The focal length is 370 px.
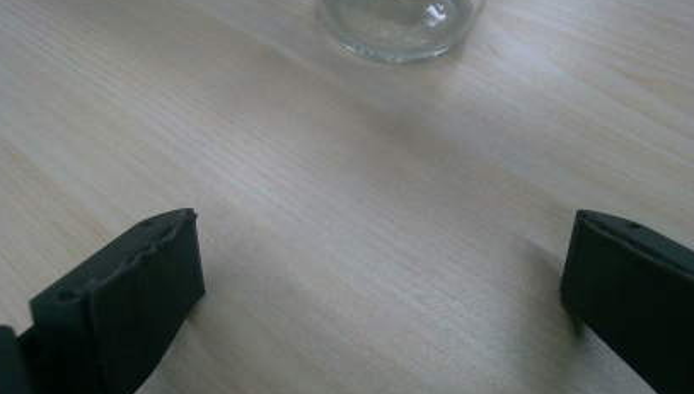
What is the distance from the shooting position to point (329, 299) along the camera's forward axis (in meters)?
0.10

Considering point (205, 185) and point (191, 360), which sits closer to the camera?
point (191, 360)

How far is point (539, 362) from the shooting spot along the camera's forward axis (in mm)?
91

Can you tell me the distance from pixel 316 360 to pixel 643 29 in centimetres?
17.0

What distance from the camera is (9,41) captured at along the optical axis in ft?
0.46

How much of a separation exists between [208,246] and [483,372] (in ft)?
0.26

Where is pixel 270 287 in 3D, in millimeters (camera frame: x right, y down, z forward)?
(-20, 24, 99)

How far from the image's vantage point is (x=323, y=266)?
101 mm

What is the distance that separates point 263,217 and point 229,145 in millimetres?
28

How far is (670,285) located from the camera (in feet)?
0.20

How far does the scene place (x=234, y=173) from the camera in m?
0.11

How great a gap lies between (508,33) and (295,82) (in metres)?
0.08

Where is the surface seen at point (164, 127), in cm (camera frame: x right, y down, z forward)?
(-6.0, -2.3, 12.1)

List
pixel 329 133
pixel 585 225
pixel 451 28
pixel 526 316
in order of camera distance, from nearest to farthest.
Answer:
pixel 585 225, pixel 526 316, pixel 329 133, pixel 451 28

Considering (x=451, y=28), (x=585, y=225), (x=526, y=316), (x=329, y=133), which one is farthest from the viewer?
(x=451, y=28)

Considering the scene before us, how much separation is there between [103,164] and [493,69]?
5.34 inches

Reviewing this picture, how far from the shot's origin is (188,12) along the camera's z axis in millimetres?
146

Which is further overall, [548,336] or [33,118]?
[33,118]

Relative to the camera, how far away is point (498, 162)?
11.6cm

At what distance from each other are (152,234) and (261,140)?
0.06 metres

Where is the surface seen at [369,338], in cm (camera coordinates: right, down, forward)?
(0.6, 3.6, 9.3)

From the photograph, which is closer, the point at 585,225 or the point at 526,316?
the point at 585,225

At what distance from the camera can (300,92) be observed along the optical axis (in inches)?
5.04
